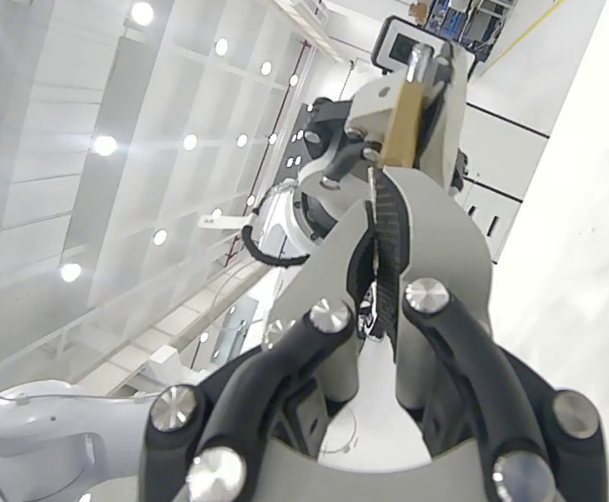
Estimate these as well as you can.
The spot at column 371, row 223 lies at roughly 0.4 feet from the camera.
By my estimate, the spot at column 10, row 173 is 10.6 feet from the camera.
The spot at column 186, row 191 appears at a camera distance of 18.1 feet.
Measured from the camera, the spot at column 157, row 332 is 18.9 feet away.
The spot at column 161, row 144 has a depth from the camera of 15.2 feet.
Measured in 3D, the distance from the spot at column 236, row 111 to the spot at column 371, row 223 is 20.0 feet.
